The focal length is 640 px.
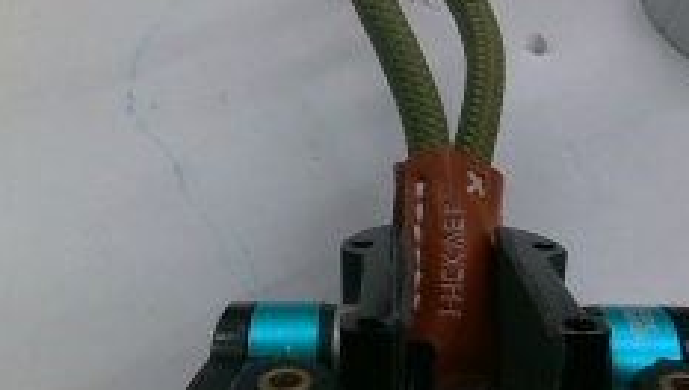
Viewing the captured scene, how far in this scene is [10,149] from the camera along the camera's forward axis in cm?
15.2

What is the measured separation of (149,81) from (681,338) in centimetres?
13.0

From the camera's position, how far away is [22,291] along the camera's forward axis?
0.446 ft

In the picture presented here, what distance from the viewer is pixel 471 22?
4.52 inches

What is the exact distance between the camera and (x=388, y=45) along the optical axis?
10.3 centimetres

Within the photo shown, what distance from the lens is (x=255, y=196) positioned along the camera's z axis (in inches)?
5.70

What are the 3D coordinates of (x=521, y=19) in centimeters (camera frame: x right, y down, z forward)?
(4.6, -4.5, 16.7)

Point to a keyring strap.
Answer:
(453, 267)

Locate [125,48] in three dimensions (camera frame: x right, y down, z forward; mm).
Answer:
(-53, -36, 165)

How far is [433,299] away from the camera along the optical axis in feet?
0.283

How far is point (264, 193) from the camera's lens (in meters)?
0.145

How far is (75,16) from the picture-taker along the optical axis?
17.0 centimetres

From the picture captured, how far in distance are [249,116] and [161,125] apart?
2.1 centimetres

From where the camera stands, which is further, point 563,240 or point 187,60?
point 187,60

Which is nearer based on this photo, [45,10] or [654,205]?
[654,205]

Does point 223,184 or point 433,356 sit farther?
point 223,184

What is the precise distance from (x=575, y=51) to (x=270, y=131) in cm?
7.9
